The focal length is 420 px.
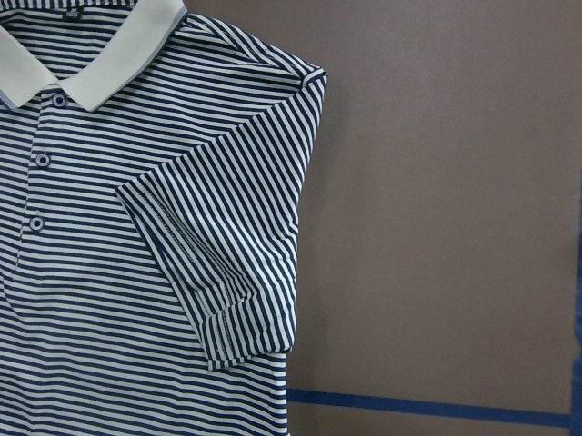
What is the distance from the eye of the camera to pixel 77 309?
1.047ft

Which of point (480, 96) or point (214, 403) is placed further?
point (480, 96)

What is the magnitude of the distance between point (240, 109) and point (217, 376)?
204mm

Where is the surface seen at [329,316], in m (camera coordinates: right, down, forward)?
(0.029, 0.076, 0.320)

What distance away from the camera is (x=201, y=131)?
12.96 inches

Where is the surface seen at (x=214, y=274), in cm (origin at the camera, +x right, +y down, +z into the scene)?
(-5.9, 4.4, 31.7)

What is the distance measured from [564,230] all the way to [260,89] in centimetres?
25.8

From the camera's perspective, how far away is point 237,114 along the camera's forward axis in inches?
13.07

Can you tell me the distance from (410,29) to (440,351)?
0.253m

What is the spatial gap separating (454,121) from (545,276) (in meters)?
0.137

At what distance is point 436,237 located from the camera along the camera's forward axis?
12.68 inches

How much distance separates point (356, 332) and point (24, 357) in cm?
25.2

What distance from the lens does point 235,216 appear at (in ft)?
1.051

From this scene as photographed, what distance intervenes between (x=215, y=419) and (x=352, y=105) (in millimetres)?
258

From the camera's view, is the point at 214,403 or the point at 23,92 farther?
the point at 23,92

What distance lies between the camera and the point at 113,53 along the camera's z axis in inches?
13.18

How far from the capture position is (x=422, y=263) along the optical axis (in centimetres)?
32.1

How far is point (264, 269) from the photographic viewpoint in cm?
30.0

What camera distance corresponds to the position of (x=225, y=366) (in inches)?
11.98

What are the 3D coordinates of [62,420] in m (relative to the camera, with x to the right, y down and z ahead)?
(-0.171, 0.152, 0.312)
